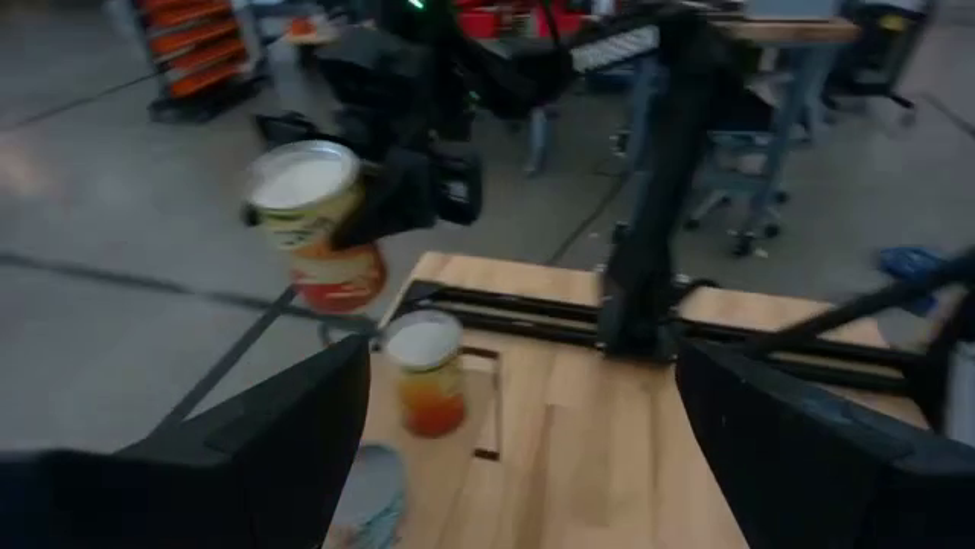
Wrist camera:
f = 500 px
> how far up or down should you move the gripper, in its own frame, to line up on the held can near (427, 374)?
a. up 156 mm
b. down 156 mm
b
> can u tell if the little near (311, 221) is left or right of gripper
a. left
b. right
a
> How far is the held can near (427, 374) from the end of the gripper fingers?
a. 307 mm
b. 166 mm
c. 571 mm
a
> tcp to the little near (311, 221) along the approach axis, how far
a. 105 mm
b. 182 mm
b
